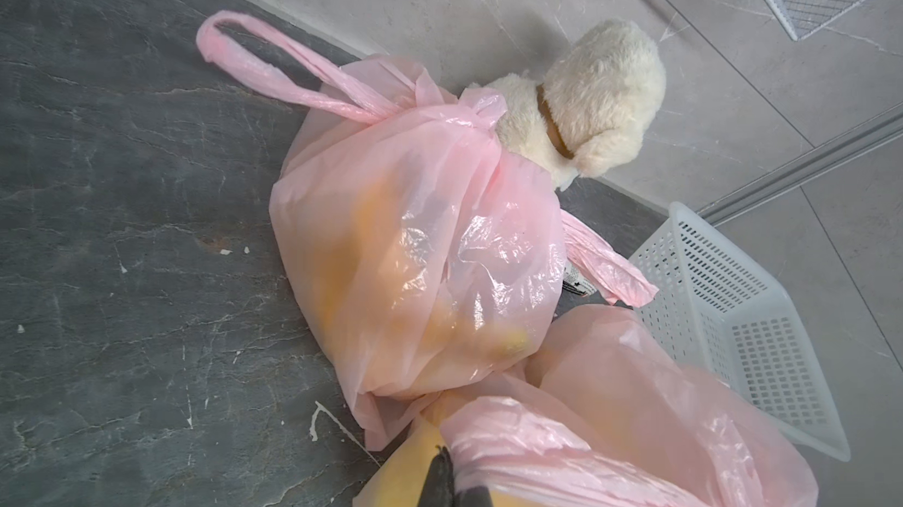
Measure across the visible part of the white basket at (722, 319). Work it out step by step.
Actual span ≈ 36.7 cm
Edges: (639, 249), (836, 408)
Apparent span = √((836 - 639)² + (408 - 249)²) = 253 px
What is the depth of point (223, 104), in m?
0.325
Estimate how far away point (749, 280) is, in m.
0.623
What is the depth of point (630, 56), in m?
0.309
